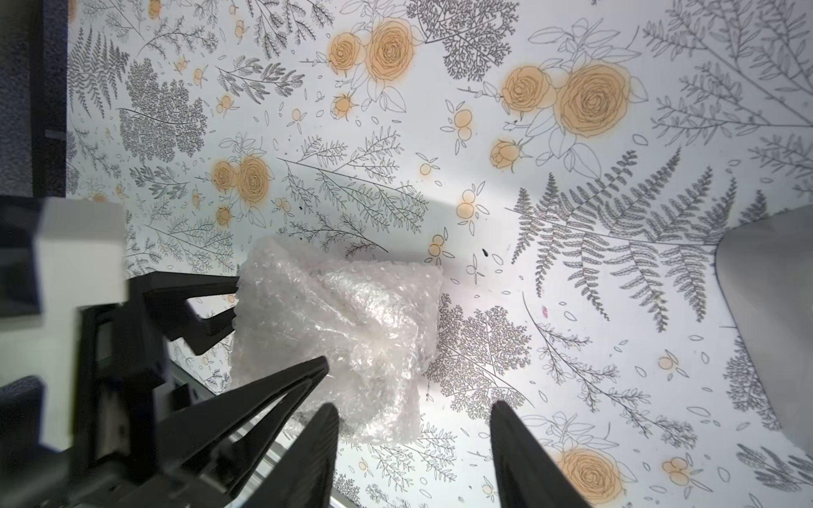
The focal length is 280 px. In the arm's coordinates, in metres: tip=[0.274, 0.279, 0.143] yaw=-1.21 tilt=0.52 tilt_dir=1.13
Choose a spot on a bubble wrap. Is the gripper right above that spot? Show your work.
Bubble wrap: at (351, 311)
Where the gripper would land: (475, 311)
Error right in the image: about -0.071 m
Error up in the image: about 0.008 m
Image right, in the arm's axes = (cos(yaw), sin(yaw)) = (cos(-1.21), sin(-1.21)) = (0.353, -0.936)
Image up, in the arm's axes = (-sin(yaw), cos(yaw)) = (0.936, 0.353)
Move = error right * image right + error up * image up = -0.071 * (0.353, -0.936) + 0.008 * (0.936, 0.353) = (-0.018, 0.069) m
Target = tip + move = (0.274, 0.279) + (-0.018, 0.069) = (0.256, 0.348) m
Length of the move = sqrt((-0.018)^2 + 0.069^2) = 0.071 m
Lined up (within 0.02 m)? 0.071 >= 0.02, so no
